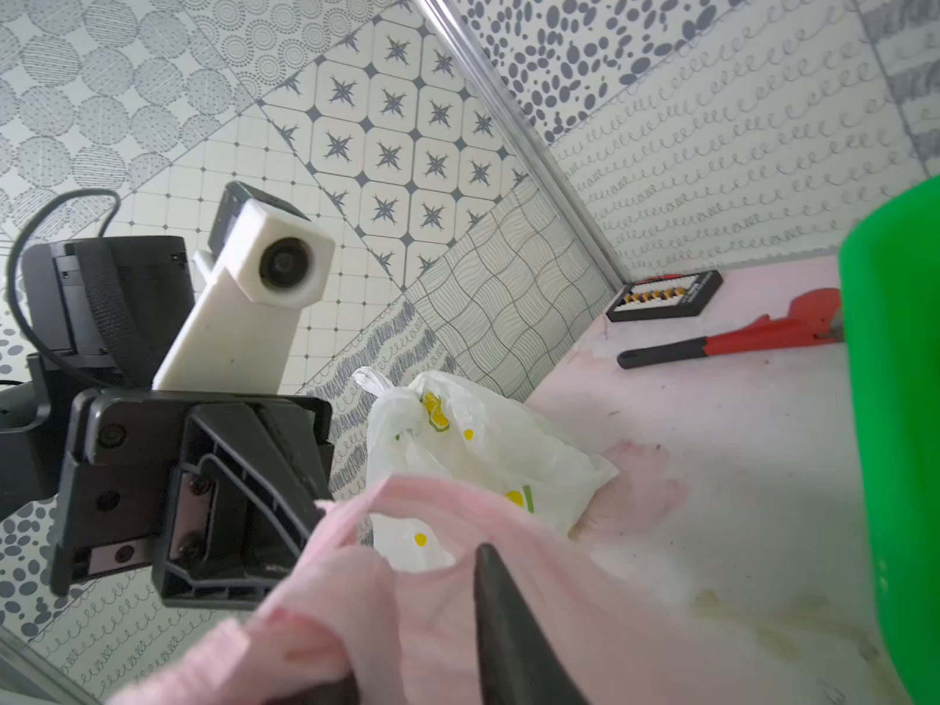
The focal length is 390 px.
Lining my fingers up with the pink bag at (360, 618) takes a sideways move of 11 millimetres to the left.
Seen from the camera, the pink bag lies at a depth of 73 millimetres.
